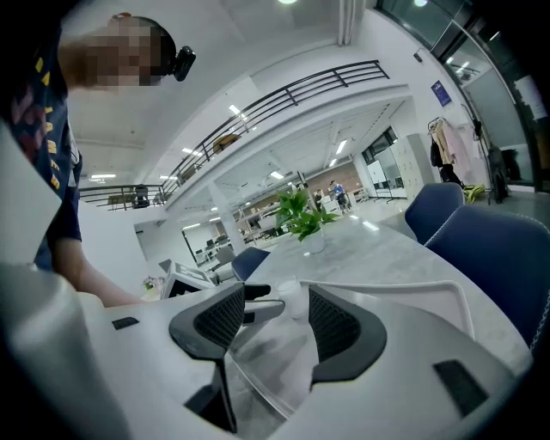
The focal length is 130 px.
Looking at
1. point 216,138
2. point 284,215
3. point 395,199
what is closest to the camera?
point 284,215

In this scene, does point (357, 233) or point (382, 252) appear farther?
point (357, 233)

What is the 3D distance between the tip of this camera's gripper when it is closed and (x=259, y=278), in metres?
0.50

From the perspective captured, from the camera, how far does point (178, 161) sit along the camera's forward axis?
5.34 meters

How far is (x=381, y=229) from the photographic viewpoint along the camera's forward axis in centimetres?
48.4

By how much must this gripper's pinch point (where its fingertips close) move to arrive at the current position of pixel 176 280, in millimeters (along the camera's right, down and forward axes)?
(-116, 20, 23)

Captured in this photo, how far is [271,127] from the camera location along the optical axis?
2.25 meters

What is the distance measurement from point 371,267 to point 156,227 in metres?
6.23

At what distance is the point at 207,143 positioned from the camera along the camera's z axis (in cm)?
317.1

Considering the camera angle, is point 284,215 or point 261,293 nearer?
point 261,293

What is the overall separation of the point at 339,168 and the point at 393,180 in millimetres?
2404

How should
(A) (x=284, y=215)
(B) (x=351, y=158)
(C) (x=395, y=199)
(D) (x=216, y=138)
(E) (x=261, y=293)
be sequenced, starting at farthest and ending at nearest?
(B) (x=351, y=158) > (C) (x=395, y=199) > (D) (x=216, y=138) > (A) (x=284, y=215) > (E) (x=261, y=293)

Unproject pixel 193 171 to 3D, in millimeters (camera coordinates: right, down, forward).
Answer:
(-2514, -1539, 3444)

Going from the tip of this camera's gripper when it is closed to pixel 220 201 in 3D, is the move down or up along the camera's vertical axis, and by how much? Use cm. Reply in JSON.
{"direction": "up", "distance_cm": 54.7}

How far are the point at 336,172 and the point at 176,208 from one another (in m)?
6.58

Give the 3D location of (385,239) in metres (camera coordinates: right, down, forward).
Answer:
(0.403, 0.065, 0.395)

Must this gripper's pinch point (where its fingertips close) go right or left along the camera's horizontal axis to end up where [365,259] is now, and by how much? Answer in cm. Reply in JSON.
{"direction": "right", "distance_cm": 28.6}

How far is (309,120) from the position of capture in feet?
6.97

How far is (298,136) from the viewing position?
2.50 meters

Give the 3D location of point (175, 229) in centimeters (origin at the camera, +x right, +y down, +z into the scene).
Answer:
(-432.1, 31.4, 479.0)

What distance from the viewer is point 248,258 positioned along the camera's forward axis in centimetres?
84.2

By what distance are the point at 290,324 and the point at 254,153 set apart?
2.90 m

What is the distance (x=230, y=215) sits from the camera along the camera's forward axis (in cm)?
311.7

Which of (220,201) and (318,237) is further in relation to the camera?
(220,201)

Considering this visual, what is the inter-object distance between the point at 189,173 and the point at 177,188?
87.9cm

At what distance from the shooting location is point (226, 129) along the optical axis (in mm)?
2820

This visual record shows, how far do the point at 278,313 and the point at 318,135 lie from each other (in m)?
3.99
